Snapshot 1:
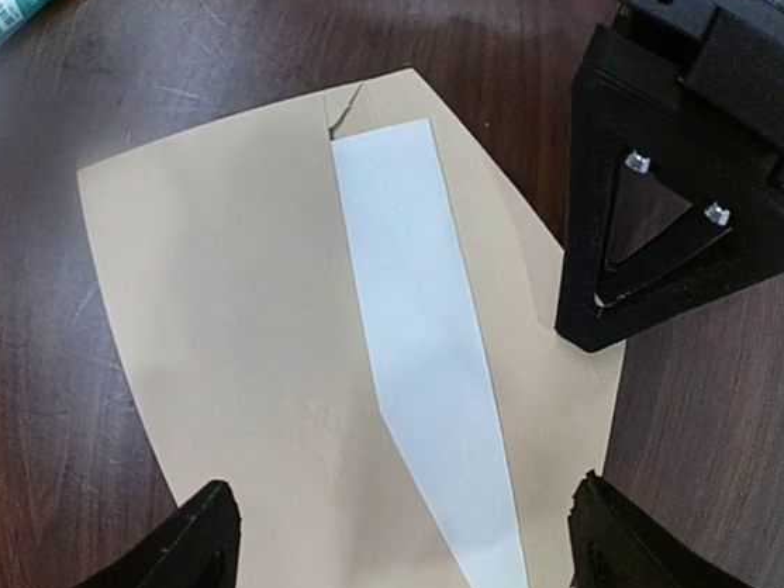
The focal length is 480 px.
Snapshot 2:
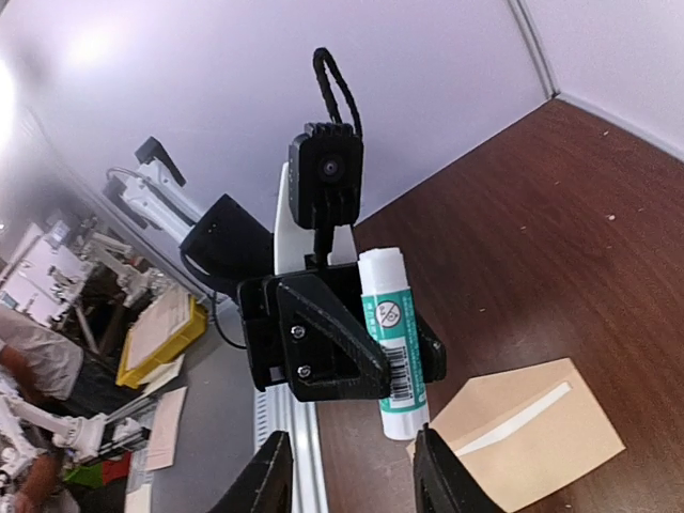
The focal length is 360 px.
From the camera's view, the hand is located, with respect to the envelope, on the left.
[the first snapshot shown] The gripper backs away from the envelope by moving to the right.
